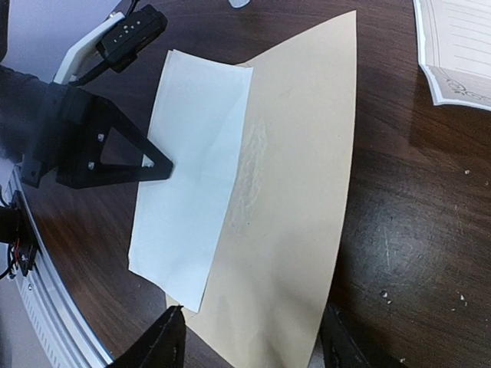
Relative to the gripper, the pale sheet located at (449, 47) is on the right.
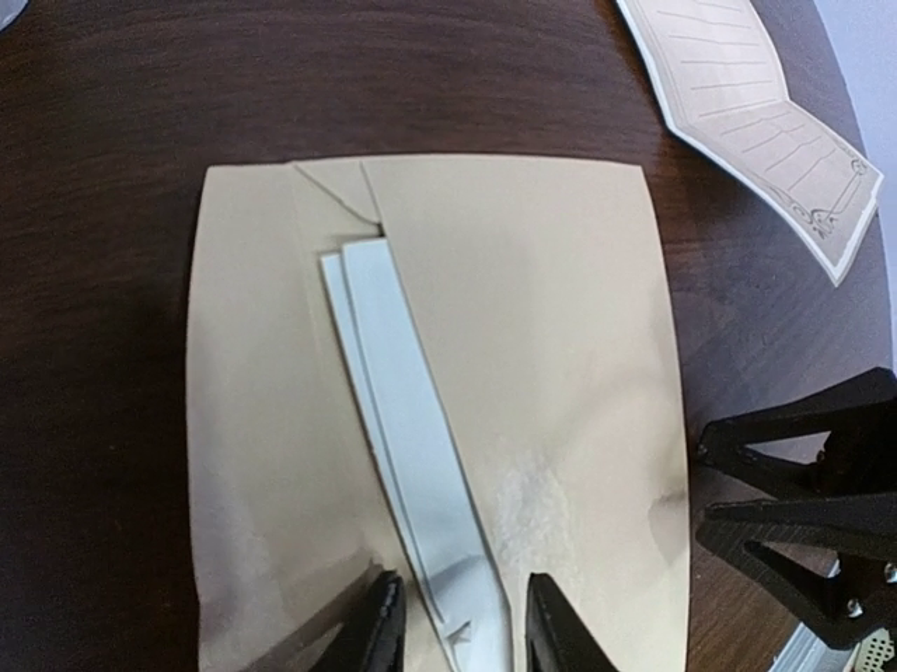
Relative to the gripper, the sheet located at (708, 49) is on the right.
